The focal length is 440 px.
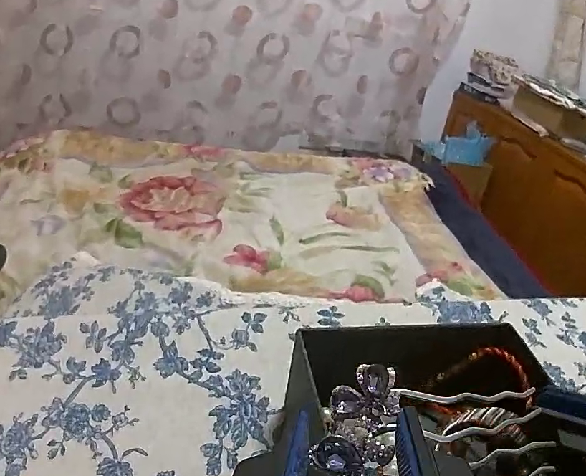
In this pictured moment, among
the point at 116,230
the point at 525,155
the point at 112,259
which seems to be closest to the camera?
the point at 112,259

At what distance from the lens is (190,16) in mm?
1702

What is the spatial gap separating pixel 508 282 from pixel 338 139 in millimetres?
1361

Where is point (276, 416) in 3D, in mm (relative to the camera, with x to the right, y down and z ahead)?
(-11, 95, 223)

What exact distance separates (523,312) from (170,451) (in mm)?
305

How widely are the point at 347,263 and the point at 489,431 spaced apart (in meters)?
0.730

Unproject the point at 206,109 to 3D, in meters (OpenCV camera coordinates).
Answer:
(-0.399, -0.589, 1.928)

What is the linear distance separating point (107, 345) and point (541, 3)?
2.537 metres

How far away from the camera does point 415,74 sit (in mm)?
2000

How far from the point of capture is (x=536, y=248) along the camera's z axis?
1549 millimetres

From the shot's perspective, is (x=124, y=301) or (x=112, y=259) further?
(x=112, y=259)

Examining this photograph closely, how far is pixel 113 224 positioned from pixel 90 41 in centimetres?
122.2

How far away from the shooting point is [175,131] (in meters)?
1.943

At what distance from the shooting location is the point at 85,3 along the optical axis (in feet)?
5.072

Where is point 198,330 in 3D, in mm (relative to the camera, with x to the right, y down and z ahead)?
(-61, 57, 272)

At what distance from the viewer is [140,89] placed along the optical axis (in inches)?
71.18

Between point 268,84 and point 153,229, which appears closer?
point 153,229

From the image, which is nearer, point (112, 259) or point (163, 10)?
point (112, 259)

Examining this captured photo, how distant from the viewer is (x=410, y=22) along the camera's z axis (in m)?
1.861

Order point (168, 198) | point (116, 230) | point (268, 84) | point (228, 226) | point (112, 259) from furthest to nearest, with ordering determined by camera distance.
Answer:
point (268, 84) > point (168, 198) > point (228, 226) > point (116, 230) > point (112, 259)

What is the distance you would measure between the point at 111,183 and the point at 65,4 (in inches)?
43.86

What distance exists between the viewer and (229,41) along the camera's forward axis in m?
1.797

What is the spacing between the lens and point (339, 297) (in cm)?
78.1
